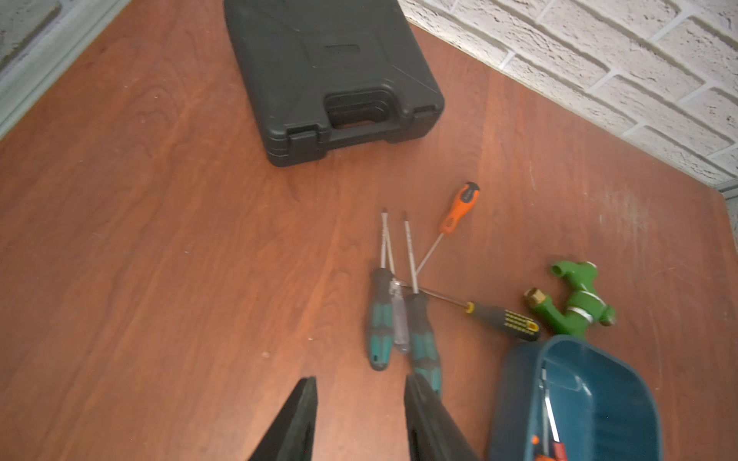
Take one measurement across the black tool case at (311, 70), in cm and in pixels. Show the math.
Actual span ≈ 23.5 cm
Edges: (245, 85), (419, 48)
Span in the image = √((419 − 245)² + (85 − 48)²) = 178 px
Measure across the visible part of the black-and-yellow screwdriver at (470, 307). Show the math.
Actual span ≈ 16.2 cm
Edges: (418, 287), (540, 334)
Span in the image = √((540 − 418)² + (334 − 287)²) = 131 px
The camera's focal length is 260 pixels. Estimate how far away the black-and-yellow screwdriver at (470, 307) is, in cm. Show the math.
Depth = focal length × actual span ÷ span in the image = 260 × 16.2 ÷ 131 = 32.2 cm
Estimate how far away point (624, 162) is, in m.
0.528
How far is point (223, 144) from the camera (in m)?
0.316
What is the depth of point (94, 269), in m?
0.249
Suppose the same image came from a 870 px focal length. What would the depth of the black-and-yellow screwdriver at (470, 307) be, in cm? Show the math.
Depth = focal length × actual span ÷ span in the image = 870 × 16.2 ÷ 131 = 107.6 cm
